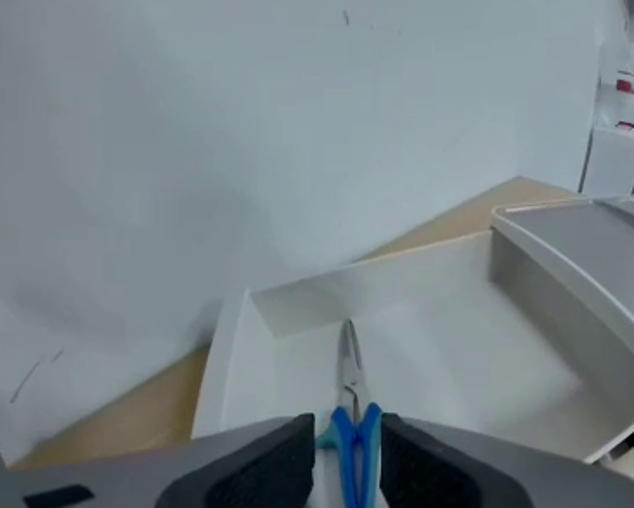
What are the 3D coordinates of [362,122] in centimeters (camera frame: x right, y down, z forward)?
(4.6, -14.0, 26.4)

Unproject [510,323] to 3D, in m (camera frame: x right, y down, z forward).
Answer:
(0.143, 0.049, 0.158)

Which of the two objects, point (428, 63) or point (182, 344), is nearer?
point (182, 344)

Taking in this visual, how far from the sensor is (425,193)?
13.81 inches

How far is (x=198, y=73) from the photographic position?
0.178m

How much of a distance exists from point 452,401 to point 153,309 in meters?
0.245

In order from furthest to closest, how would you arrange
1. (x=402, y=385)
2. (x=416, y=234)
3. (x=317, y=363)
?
(x=416, y=234)
(x=317, y=363)
(x=402, y=385)

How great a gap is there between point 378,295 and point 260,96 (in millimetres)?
191

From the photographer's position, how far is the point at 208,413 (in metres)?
0.111

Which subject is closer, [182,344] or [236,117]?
[236,117]

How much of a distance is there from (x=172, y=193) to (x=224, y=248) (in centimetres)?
6.5

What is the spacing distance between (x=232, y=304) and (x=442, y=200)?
0.340 meters

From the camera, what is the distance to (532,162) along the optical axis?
53.6 cm

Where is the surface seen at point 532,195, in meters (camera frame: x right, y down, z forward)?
(0.405, -0.126, 0.402)

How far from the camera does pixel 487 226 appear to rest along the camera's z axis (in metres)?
0.331

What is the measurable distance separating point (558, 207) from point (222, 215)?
0.965 feet

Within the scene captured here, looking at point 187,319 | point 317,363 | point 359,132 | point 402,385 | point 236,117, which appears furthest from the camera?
point 359,132

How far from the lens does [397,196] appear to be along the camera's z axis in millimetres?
324

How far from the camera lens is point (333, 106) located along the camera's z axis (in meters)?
0.242

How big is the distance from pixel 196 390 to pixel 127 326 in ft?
0.275

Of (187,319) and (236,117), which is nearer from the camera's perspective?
(236,117)

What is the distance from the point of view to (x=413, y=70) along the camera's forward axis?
10.66 inches

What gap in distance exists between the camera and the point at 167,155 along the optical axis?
187 mm
